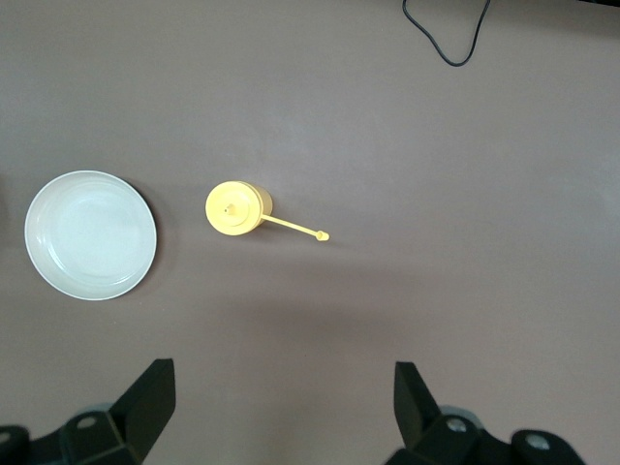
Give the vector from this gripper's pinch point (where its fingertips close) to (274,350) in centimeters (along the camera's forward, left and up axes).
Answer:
(44.5, 5.0, -12.9)

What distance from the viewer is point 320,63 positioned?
1.862ft

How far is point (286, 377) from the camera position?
0.61 metres

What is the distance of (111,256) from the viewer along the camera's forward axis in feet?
1.92

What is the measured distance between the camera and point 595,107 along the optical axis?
22.74 inches

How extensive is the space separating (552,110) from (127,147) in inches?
26.09

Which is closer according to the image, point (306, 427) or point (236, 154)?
point (236, 154)

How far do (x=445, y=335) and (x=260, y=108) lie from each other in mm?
467

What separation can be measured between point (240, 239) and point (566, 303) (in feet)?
1.77

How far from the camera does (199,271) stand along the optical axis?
59.6 centimetres

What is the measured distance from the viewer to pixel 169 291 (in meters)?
0.60

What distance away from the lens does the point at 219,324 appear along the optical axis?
60.4cm

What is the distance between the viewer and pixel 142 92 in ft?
1.87

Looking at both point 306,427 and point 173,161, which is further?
point 306,427

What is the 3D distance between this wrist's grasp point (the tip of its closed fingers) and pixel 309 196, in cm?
44.0

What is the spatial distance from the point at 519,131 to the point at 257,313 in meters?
0.50

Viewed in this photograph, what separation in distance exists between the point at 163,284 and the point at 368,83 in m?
0.45

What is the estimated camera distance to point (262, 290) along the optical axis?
59.9 cm

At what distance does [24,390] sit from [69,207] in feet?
1.03

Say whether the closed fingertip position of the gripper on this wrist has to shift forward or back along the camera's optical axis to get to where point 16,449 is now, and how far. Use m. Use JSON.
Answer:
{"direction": "back", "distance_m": 0.067}

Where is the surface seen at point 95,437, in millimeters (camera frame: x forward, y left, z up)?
(100, 59, -55)

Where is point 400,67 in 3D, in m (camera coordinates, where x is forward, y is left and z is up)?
(0.569, -0.135, 0.255)

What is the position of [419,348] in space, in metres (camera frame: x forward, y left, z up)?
(0.610, -0.176, -0.186)

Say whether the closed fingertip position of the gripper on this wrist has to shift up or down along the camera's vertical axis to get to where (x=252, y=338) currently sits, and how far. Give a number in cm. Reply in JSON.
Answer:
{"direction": "down", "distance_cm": 10.9}
